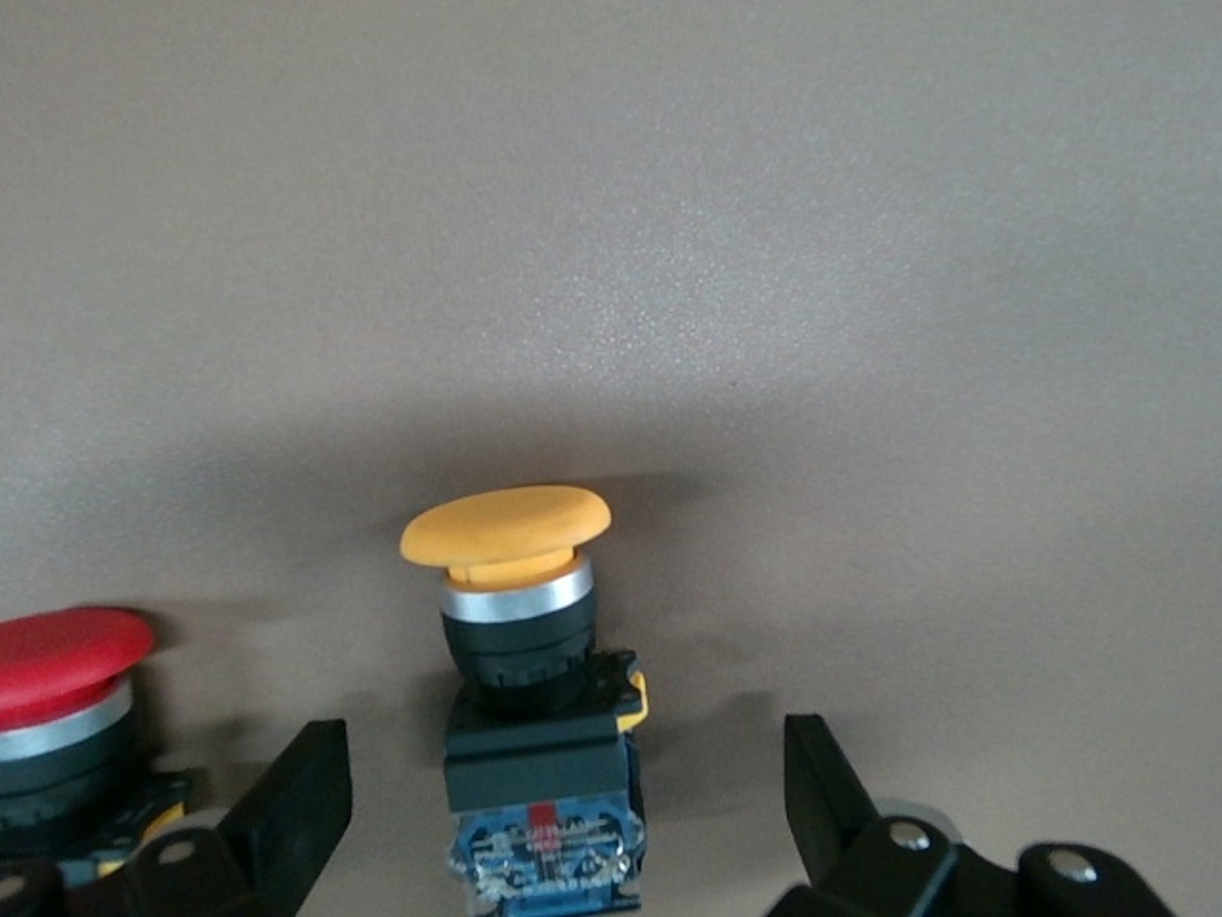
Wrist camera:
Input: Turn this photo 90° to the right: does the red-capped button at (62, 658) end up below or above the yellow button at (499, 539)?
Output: Above
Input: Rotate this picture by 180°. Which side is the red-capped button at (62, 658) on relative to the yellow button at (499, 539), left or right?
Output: Right
